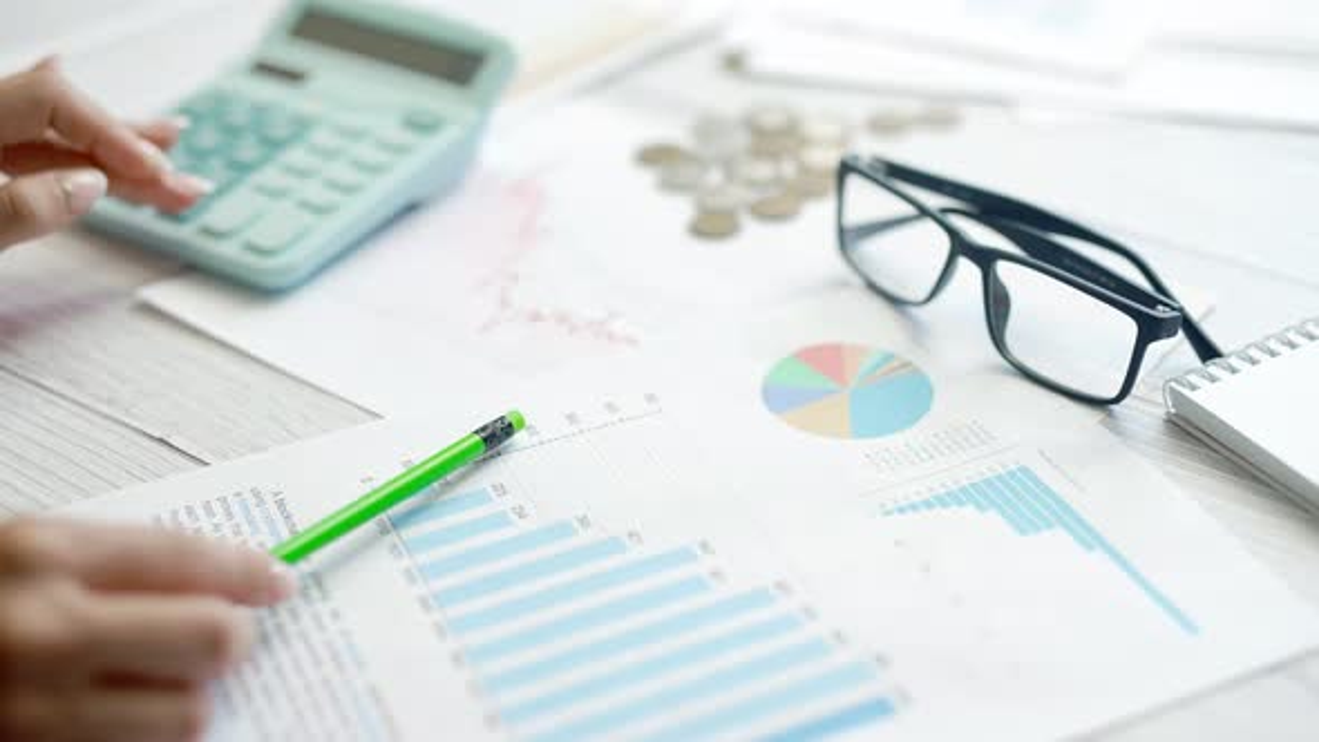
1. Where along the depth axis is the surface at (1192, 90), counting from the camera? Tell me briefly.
Looks like 723 mm.
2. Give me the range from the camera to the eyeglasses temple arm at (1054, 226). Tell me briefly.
Estimated at 610 mm.
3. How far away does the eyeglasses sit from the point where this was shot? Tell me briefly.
589 mm.
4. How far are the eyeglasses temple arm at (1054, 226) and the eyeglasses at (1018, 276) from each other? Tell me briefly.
I get 31 mm.
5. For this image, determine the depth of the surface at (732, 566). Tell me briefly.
Estimated at 511 mm.
